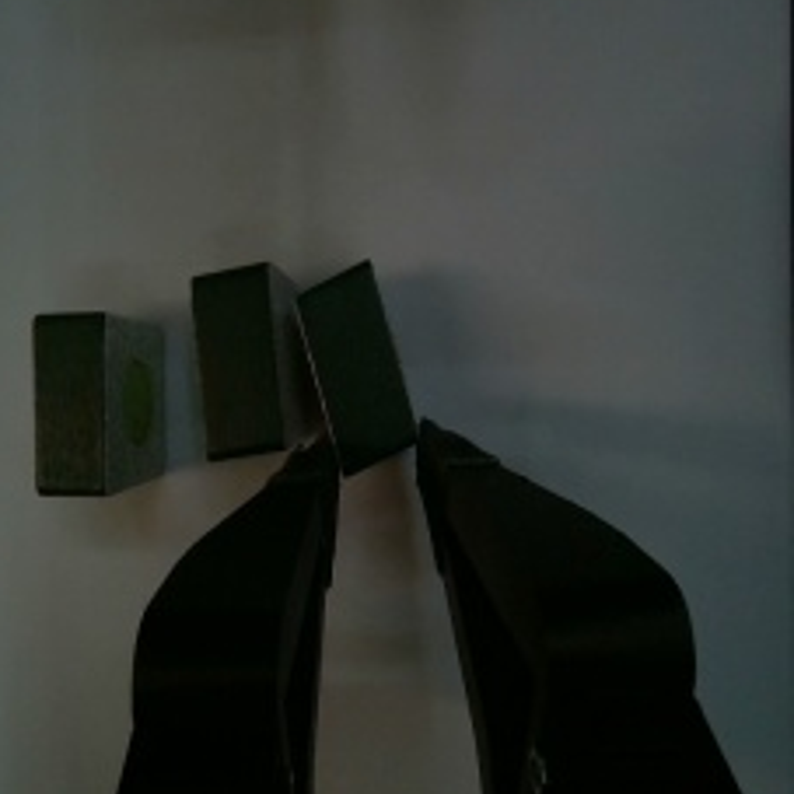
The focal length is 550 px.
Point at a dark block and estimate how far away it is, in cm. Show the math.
Location: (355, 358)
Opposite edges: (315, 380), (396, 357)
Span in pixels = √((396 - 315)² + (380 - 357)²) = 84 px
Real span ≈ 2.0 cm
Depth = focal length · real span / span in pixels = 550 · 2.0 / 84 = 13.1 cm
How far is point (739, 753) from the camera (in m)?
0.157
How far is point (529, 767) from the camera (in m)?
0.081
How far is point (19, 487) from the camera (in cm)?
17.8
